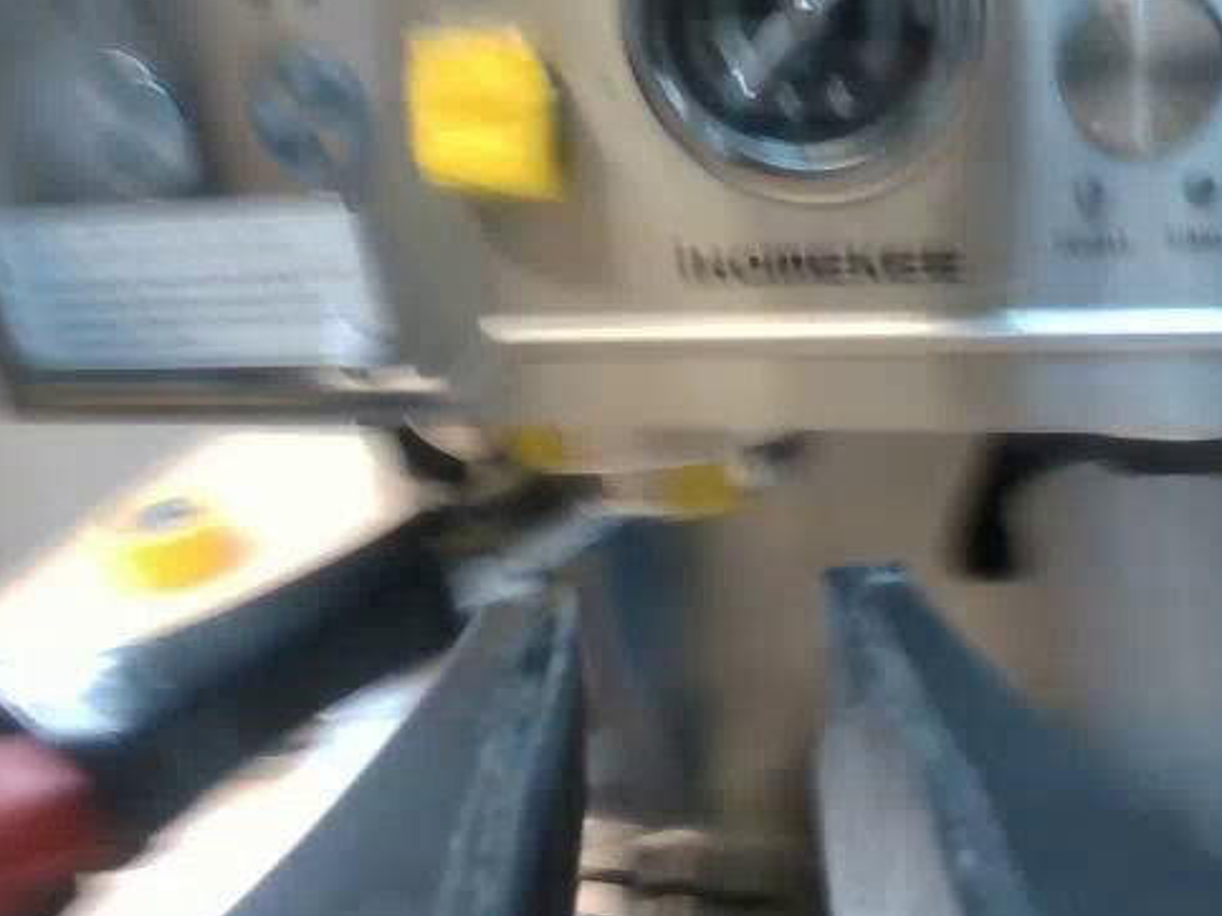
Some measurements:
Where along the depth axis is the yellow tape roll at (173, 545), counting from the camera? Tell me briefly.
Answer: About 698 millimetres from the camera.
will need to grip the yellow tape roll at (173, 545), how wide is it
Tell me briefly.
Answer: 58 millimetres
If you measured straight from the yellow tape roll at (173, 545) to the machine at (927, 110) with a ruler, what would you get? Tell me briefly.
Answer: Estimated: 564 millimetres.
